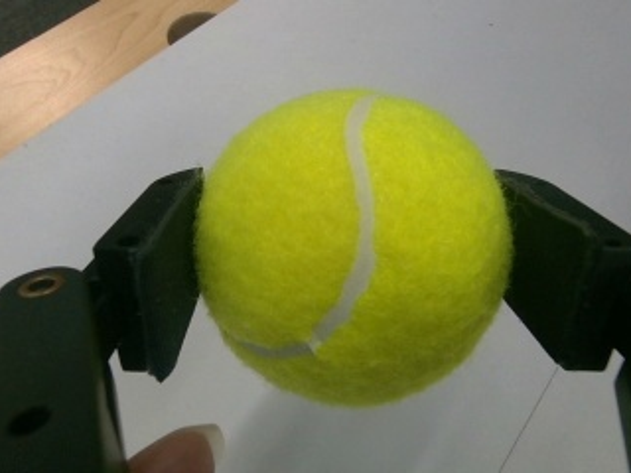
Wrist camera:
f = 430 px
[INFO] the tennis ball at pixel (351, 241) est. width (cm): 7
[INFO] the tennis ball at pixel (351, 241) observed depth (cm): 8
